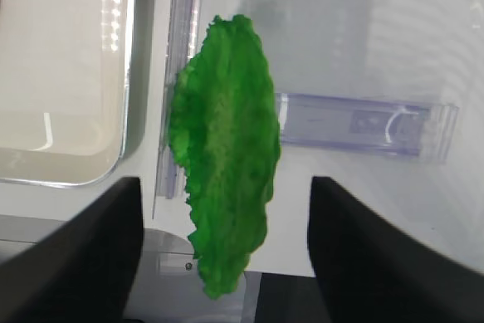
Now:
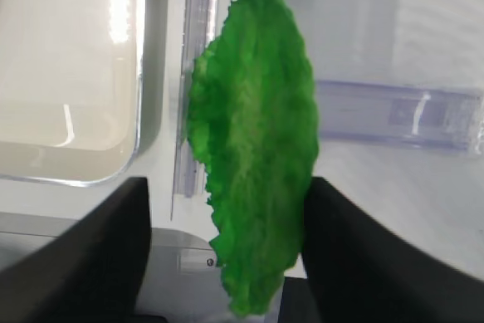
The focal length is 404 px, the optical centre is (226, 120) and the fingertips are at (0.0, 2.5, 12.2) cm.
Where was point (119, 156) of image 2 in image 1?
[104, 161]
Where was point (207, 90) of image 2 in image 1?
[188, 101]
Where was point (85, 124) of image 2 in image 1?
[70, 130]
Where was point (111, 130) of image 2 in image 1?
[97, 137]
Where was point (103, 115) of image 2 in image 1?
[89, 123]
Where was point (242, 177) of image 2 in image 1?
[218, 177]
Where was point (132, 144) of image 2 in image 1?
[118, 150]
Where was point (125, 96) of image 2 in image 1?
[112, 105]
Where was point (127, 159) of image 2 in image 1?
[113, 163]
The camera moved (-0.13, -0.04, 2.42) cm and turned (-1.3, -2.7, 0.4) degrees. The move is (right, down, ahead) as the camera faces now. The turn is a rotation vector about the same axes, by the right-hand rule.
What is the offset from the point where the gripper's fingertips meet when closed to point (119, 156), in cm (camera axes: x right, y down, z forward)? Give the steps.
Same point in image 1: (104, 161)
Lens distortion: small
With the camera's turn undone = (104, 161) rotated by (1.3, 2.7, -0.4) degrees = (125, 152)
Shift in x = 125 − 119 = 6 px, too small to triangulate
Depth by eye ≈ 22.9 cm
Right of the camera = (x − centre x) × depth ÷ focal length = (119 − 226) × 22.9 ÷ 404 = -6.1 cm
Down from the camera = (y − centre y) × depth ÷ focal length = (156 − 120) × 22.9 ÷ 404 = 2.0 cm
From the fingertips = (right, down, depth) − fingertips = (-6.1, 2.0, 22.9) − (0.0, 2.5, 12.2) = (-6.1, -0.5, 10.7) cm
Would the fingertips close on that exact spot? no
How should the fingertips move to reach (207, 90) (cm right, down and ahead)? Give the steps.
Same point in image 1: (188, 101)
Lens distortion: small
With the camera's turn undone = (188, 101) rotated by (1.3, 2.7, -0.4) degrees = (207, 92)
Shift in y = 92 − 90 = 2 px, too small to triangulate
Depth by eye ≈ 20.7 cm
Right of the camera = (x − centre x) × depth ÷ focal length = (207 − 226) × 20.7 ÷ 404 = -1.0 cm
Down from the camera = (y − centre y) × depth ÷ focal length = (90 − 120) × 20.7 ÷ 404 = -1.5 cm
From the fingertips = (right, down, depth) − fingertips = (-1.0, -1.5, 20.7) − (0.0, 2.5, 12.2) = (-1.0, -4.0, 8.5) cm
Would the fingertips close on that exact spot? no
